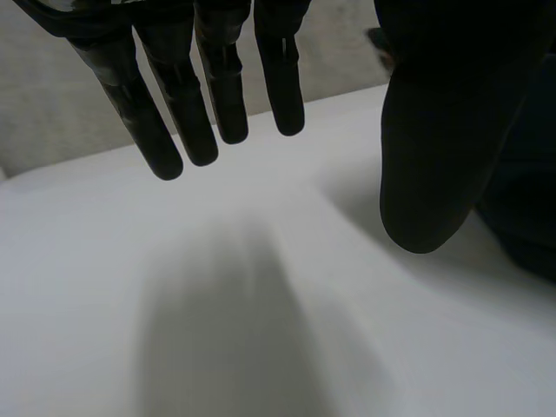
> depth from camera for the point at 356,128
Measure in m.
~0.528 m
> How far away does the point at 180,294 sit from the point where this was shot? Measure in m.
~0.272 m
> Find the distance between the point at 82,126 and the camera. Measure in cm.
~61.3 cm
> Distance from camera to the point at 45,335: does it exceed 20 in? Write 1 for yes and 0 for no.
0
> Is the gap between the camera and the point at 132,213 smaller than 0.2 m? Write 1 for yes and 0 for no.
0
